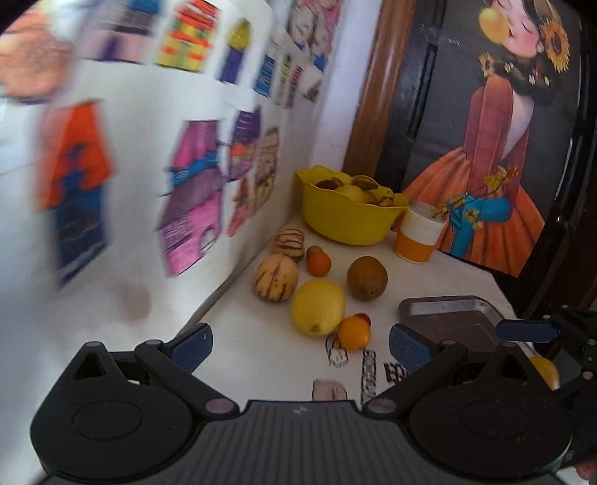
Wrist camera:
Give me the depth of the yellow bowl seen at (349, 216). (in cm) 43.2
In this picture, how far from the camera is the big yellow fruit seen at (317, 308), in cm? 25.9
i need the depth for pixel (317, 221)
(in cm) 47.2
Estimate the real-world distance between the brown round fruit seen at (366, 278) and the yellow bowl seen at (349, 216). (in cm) 13.1
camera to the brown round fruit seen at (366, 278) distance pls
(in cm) 33.6
